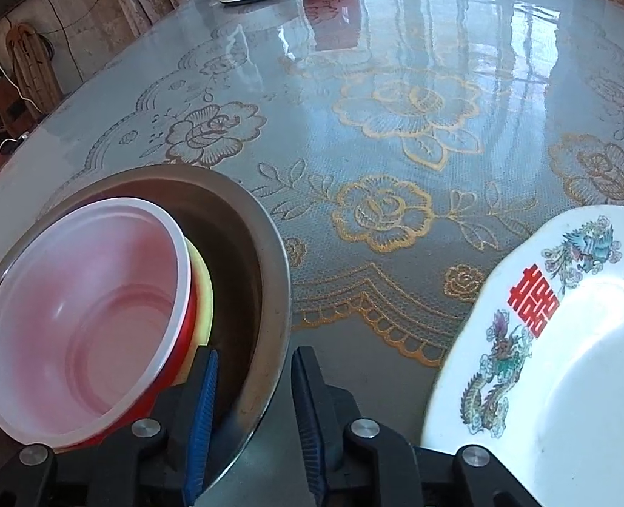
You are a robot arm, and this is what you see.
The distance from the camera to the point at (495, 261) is 17.2 centimeters.
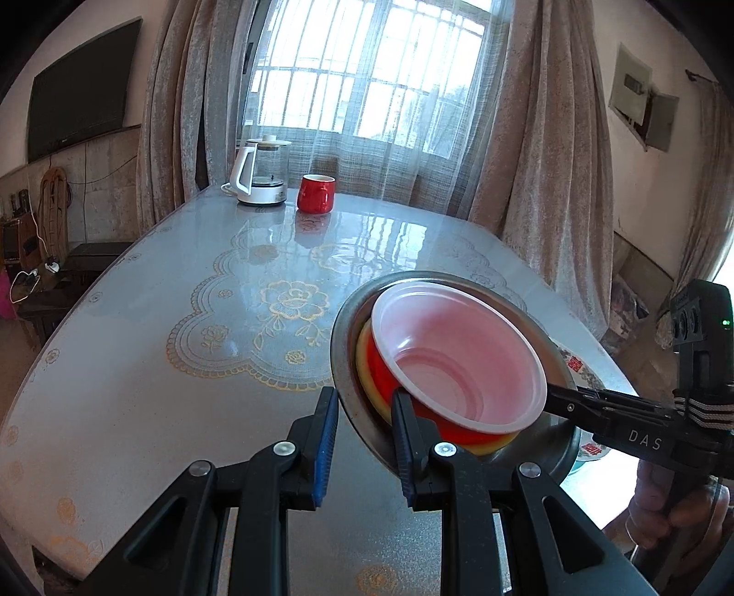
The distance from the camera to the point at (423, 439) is 8.7 centimeters.
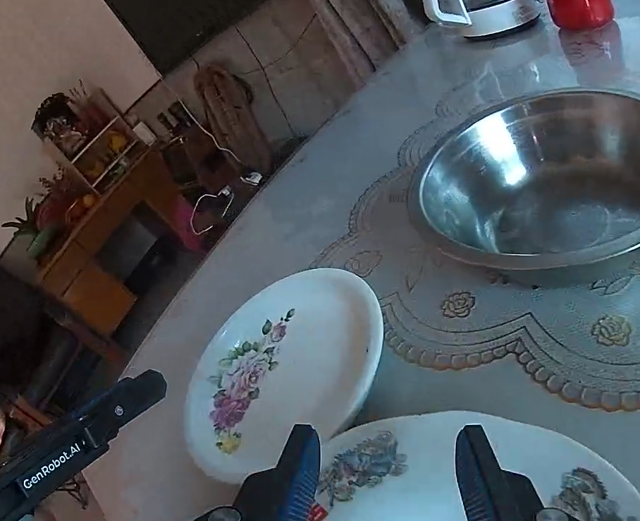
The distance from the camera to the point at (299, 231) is 42.0 centimeters.
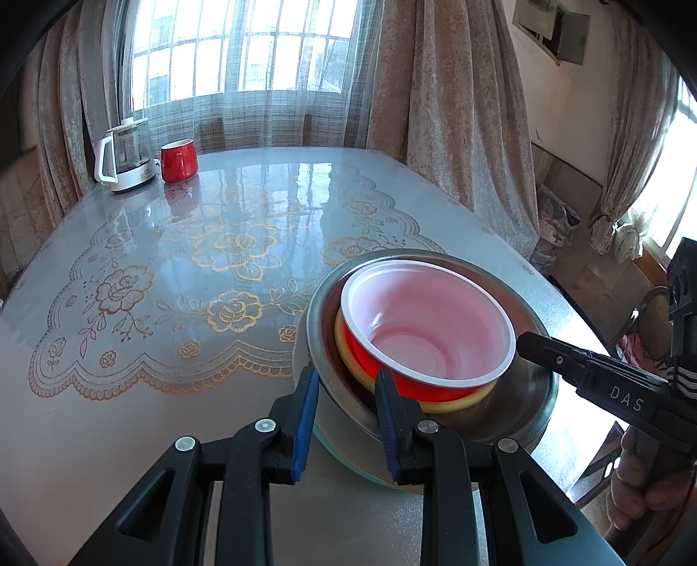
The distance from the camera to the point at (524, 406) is 13.2 centimeters.
